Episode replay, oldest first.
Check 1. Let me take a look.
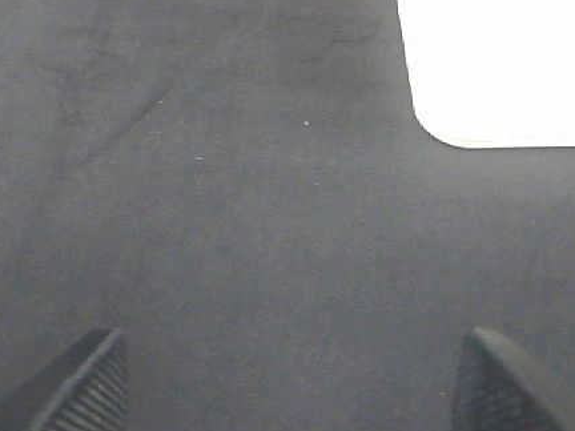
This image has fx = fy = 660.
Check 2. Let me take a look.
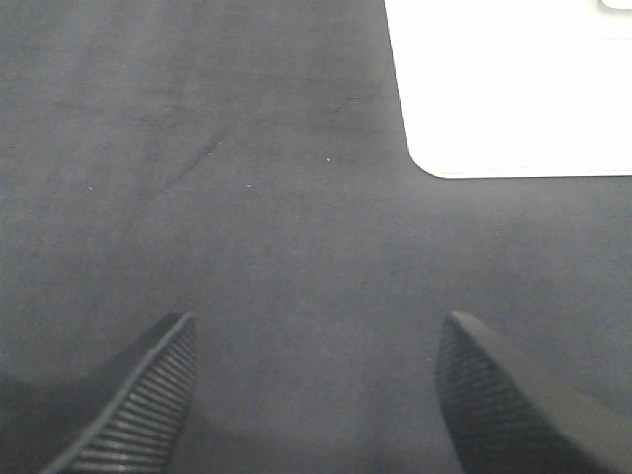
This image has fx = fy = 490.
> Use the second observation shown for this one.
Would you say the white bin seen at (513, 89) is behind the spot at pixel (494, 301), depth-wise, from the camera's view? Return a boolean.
true
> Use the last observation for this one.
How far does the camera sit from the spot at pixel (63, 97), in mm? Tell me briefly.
Somewhere near 450 millimetres.
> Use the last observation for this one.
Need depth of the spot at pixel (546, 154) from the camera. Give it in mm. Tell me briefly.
About 413 millimetres from the camera.
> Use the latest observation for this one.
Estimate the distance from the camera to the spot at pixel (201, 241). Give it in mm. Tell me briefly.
Depth: 370 millimetres.
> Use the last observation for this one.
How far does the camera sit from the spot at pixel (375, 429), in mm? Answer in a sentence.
That's 300 millimetres.
